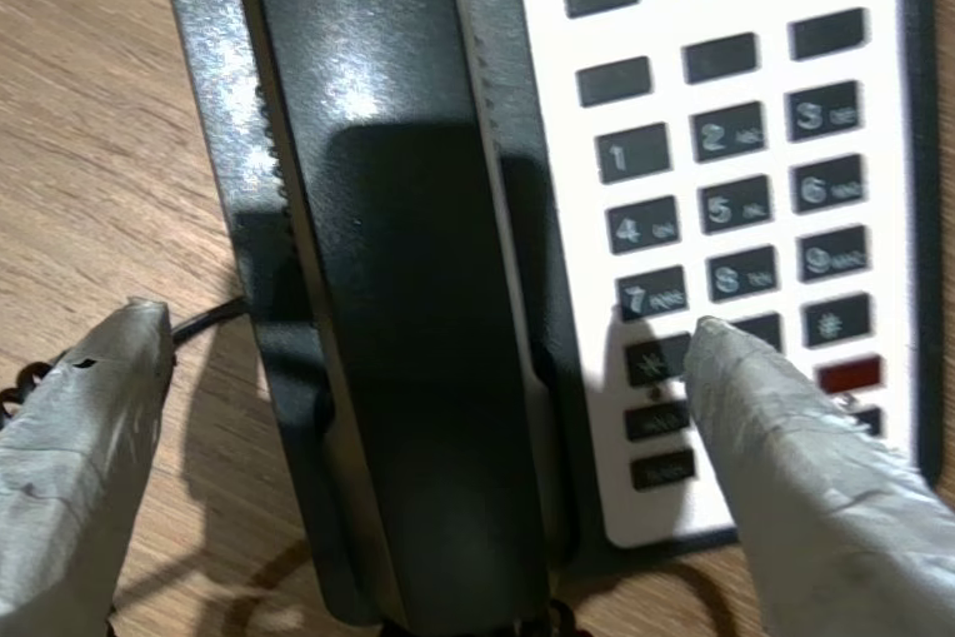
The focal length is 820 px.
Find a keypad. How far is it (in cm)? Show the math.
Location: (728, 174)
Endpoints: (556, 231), (915, 215)
Span in pixels = √((915 − 556)² + (231 − 215)²) = 359 px
True span ≈ 7.7 cm
Distance = focal length × true span ÷ span in pixels = 820 × 7.7 ÷ 359 = 17.6 cm
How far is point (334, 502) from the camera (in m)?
0.185
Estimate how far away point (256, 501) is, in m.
0.233
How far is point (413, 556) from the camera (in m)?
0.161
